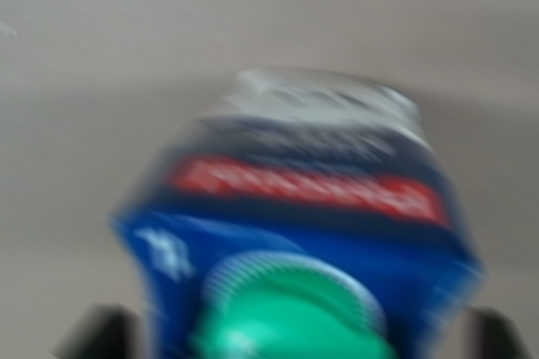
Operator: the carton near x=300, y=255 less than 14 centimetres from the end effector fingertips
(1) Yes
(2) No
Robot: 1
